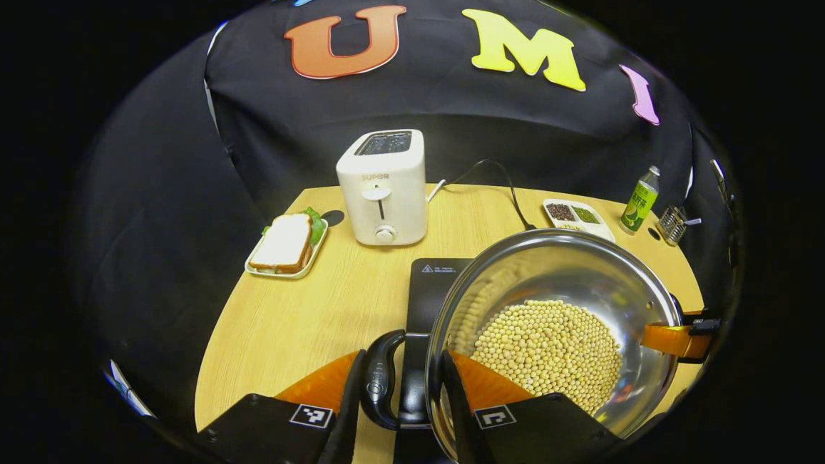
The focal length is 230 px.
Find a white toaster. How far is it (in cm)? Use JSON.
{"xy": [382, 162], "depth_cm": 25.6}
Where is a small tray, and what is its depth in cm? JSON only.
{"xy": [300, 274], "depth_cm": 30.9}
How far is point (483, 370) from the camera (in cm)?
10.3
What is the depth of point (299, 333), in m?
0.25
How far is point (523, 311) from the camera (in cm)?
19.3
